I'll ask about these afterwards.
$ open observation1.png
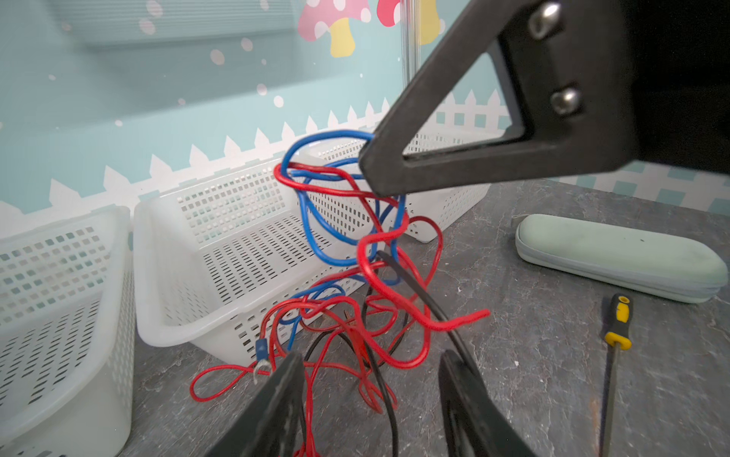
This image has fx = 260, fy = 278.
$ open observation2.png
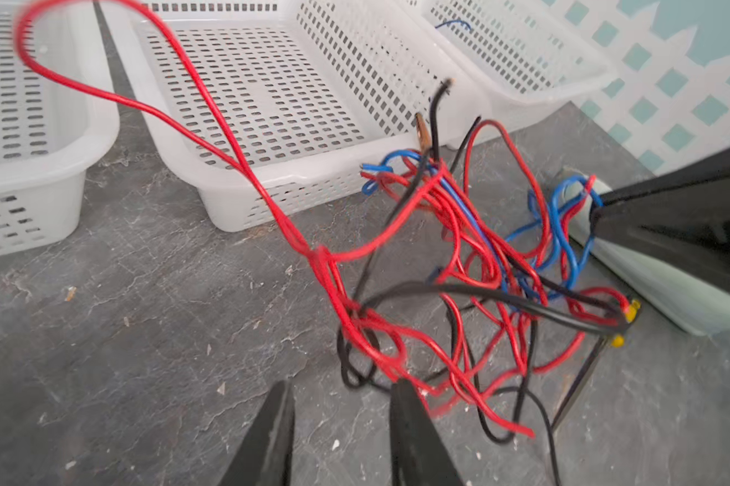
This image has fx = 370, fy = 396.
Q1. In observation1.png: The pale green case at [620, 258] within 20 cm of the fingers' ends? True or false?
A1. false

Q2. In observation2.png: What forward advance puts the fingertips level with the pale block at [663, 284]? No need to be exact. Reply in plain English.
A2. 22 cm.

